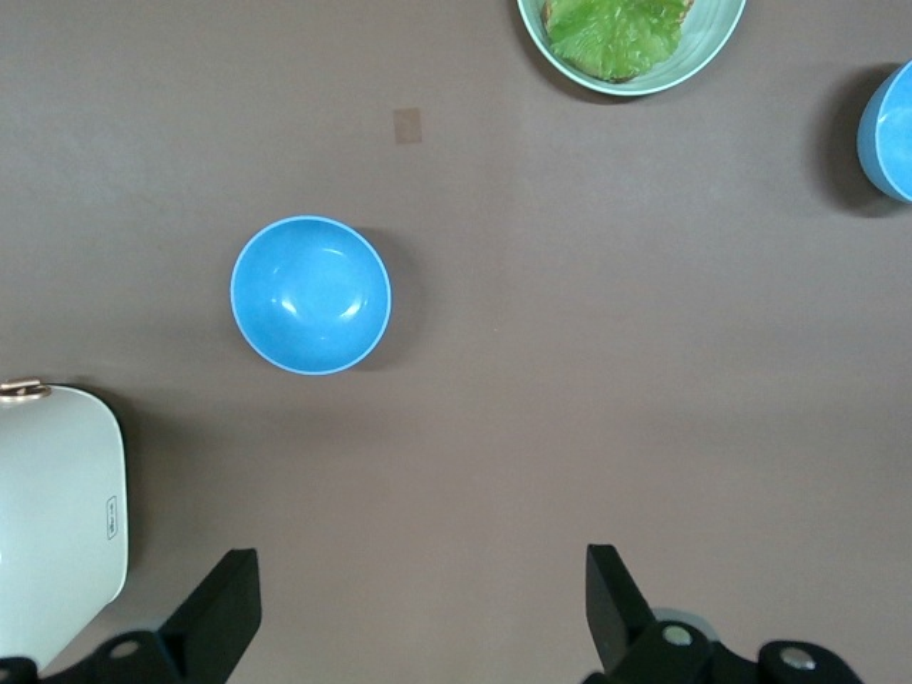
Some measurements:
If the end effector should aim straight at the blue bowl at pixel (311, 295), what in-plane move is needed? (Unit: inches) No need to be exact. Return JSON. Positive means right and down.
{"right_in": -5, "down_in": -3}

